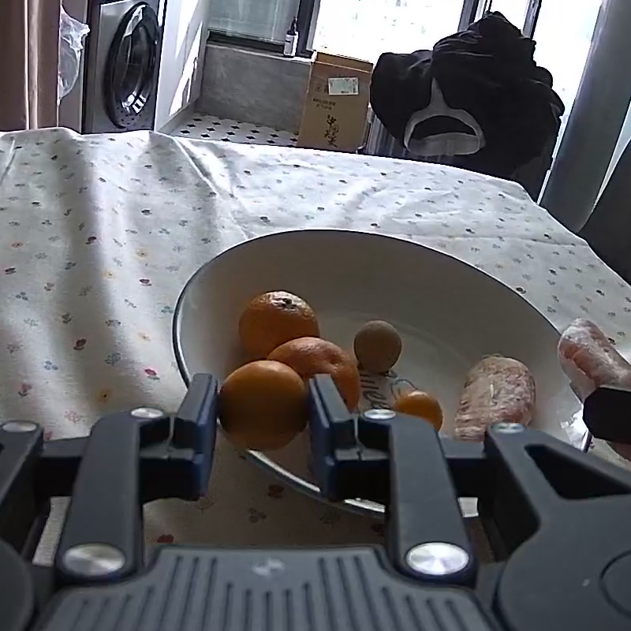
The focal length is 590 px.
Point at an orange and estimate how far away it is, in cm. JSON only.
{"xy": [313, 357], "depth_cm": 24.3}
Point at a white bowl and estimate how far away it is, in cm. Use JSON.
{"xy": [453, 315], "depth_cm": 33.2}
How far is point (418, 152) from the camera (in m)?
1.295
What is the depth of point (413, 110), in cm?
126.7
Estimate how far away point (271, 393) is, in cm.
13.2
